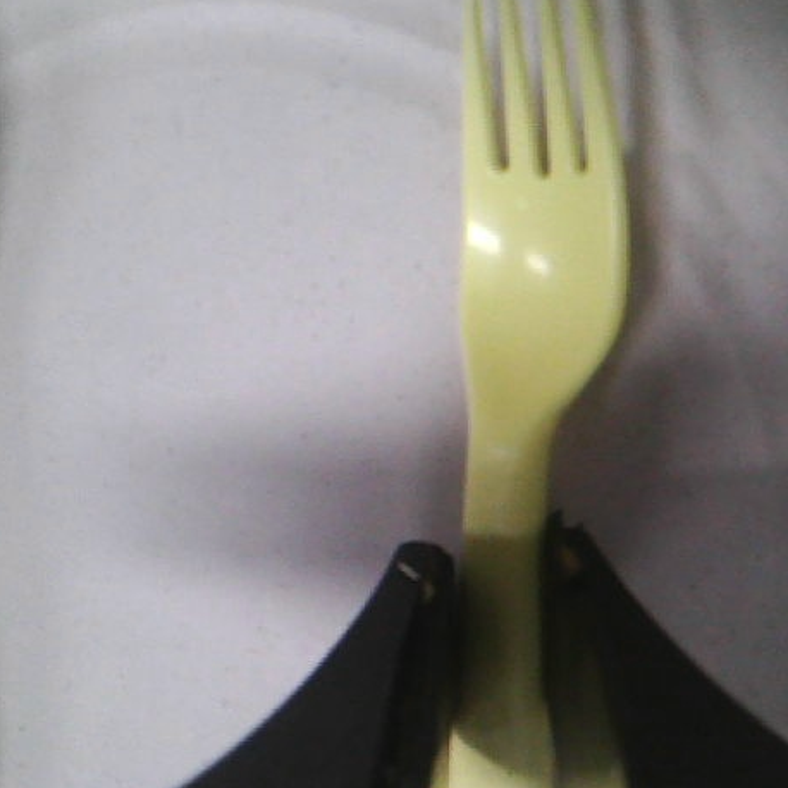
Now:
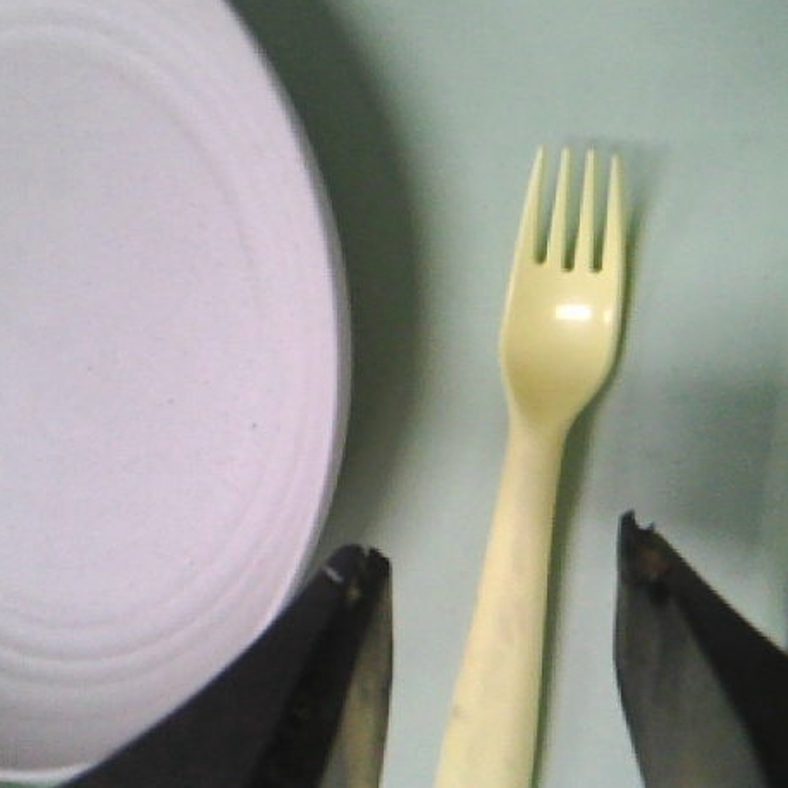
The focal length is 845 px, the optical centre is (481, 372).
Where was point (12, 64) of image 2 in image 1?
[205, 71]
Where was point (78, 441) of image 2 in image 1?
hidden
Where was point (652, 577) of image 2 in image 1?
on the gripper
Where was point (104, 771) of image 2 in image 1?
on the gripper
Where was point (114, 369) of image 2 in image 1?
hidden
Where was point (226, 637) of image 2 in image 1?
out of view
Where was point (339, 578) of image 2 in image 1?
on the gripper
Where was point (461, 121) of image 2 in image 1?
out of view
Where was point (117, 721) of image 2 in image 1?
out of view
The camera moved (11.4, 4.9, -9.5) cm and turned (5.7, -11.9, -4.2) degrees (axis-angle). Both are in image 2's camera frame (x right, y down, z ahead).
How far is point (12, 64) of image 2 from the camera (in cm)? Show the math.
Match in image 1: (205, 71)
Lens distortion: small
Corrected for the turn = (205, 71) rotated by (-5.7, 11.9, 4.2) degrees = (412, 161)
Parallax in x = 412 − 12 = 400 px
Pixels from centre = 412 − 481 = -69 px
Depth = (focal length × move right − pixels from centre × move ahead) ÷ parallax = (845 × 11.4 − (-69) × (-9.5)) ÷ 400 = (9633 − 655.5) ÷ 400 = 8977.5 ÷ 400 = 22.4 cm
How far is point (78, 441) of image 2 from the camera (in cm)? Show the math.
Match in image 1: hidden, so can't triangulate
Depth by eye ≈ 22.9 cm
